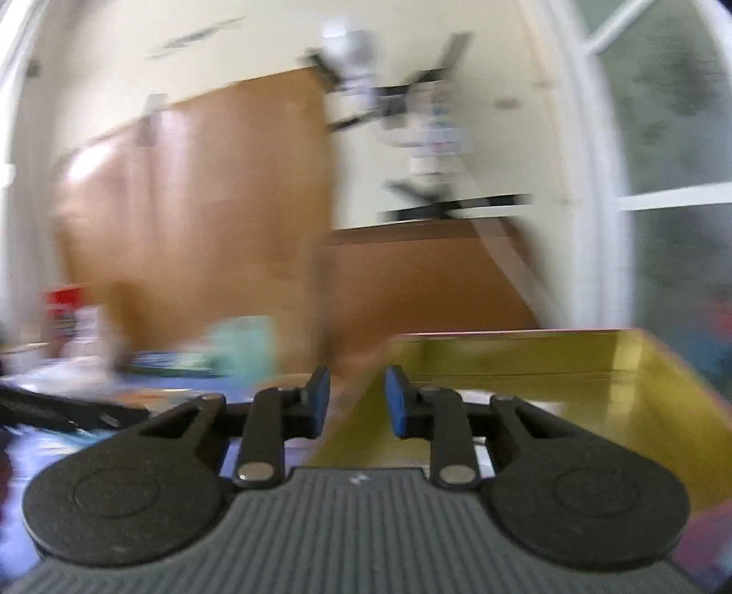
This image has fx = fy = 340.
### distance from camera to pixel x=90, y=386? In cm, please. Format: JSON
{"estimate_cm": 37.0}

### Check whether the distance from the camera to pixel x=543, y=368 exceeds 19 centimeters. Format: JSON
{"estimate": true}

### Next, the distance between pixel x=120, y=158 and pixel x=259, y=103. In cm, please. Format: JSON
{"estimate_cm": 35.5}

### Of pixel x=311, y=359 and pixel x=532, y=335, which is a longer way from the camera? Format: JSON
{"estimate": "pixel x=311, y=359"}

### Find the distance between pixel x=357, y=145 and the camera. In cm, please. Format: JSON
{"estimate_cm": 51.7}

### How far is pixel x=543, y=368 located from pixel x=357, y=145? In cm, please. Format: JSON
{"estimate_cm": 42.8}

